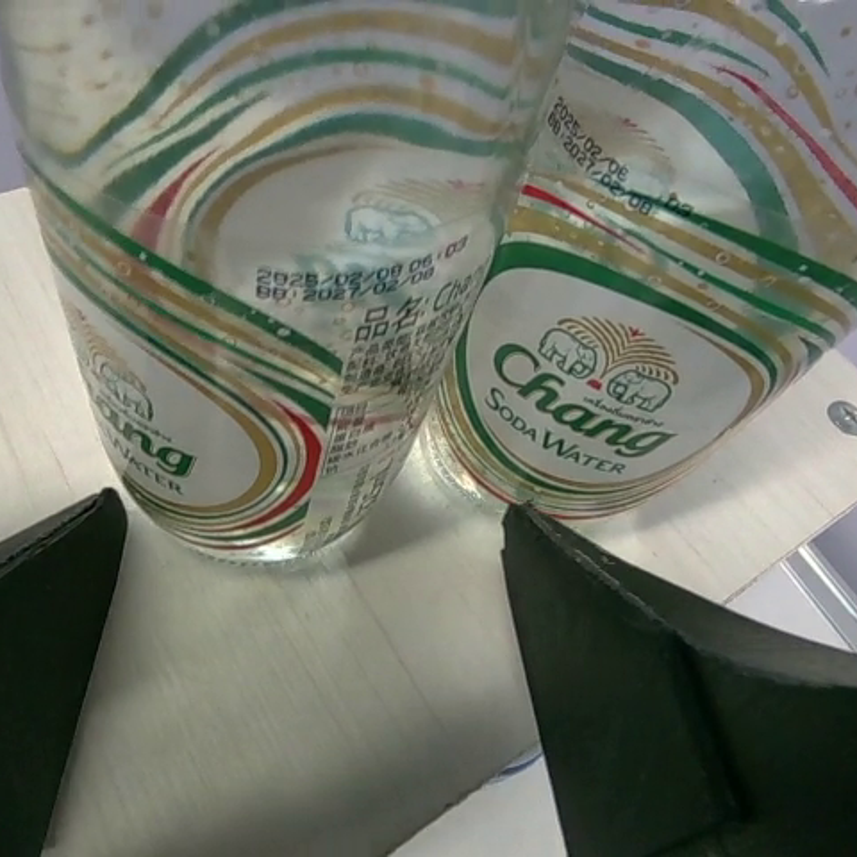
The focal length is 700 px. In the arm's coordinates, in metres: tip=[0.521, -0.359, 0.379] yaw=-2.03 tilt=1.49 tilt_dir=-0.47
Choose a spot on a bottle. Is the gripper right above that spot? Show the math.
Bottle: at (272, 183)
Spot straight below the gripper: (305, 536)
Error right in the picture ≈ -0.014 m
Error up in the picture ≈ -0.014 m (as if seen from straight overhead; perspective puts the point's pixel above the landing spot)
Picture right, in the arm's axes = (cos(yaw), sin(yaw)) = (cos(-2.03), sin(-2.03)) = (-0.443, -0.896)
Picture up, in the arm's axes = (-sin(yaw), cos(yaw)) = (0.896, -0.443)
Move = error right * picture right + error up * picture up = -0.014 * (-0.443, -0.896) + (-0.014) * (0.896, -0.443) = (-0.006, 0.019) m
New position = tip + move = (0.521, -0.359) + (-0.006, 0.019) = (0.515, -0.340) m
Length of the move = sqrt((-0.006)^2 + 0.019^2) = 0.01992 m
Lined up (within 0.02 m)? 0.01992 < 0.02, so yes
